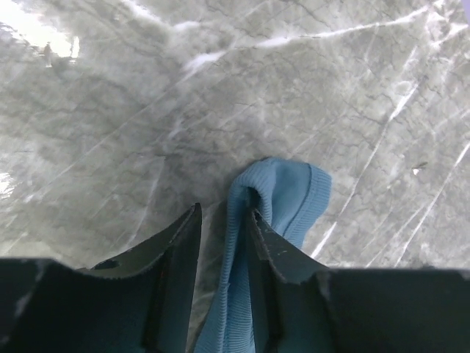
1. Give the straight-line distance between the teal cloth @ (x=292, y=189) and the tool tip. Use m. No need to be exact.
The teal cloth is 0.05 metres away.
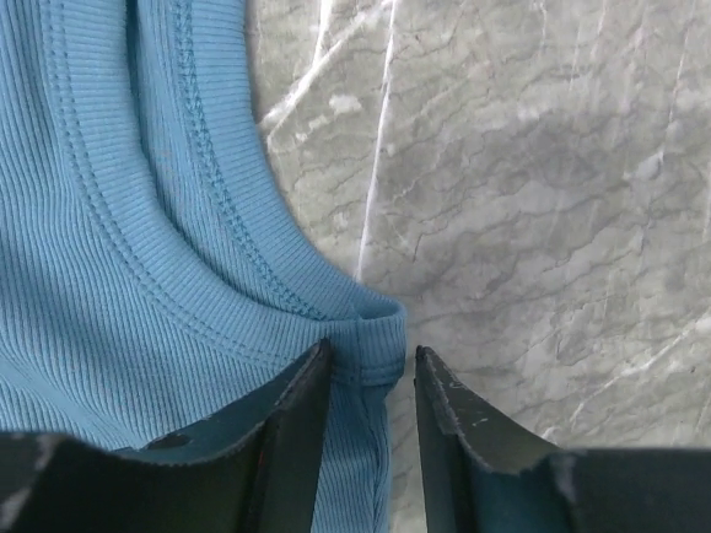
2. Give the straight-line distance between the teal cloth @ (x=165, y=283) and the tool tip. Use m. No need to be exact.
The teal cloth is 0.06 metres away.
